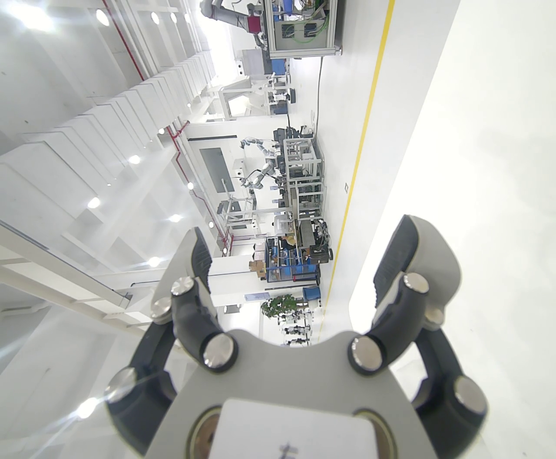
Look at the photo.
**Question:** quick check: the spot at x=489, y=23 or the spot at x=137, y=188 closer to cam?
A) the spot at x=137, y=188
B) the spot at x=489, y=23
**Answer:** B

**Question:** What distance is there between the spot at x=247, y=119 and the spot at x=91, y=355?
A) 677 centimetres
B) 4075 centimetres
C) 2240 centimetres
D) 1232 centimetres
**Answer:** A

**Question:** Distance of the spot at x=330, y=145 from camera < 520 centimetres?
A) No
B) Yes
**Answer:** B

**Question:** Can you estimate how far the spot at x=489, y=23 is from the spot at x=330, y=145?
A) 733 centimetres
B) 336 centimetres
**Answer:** B

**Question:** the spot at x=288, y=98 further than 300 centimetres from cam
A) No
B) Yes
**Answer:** B

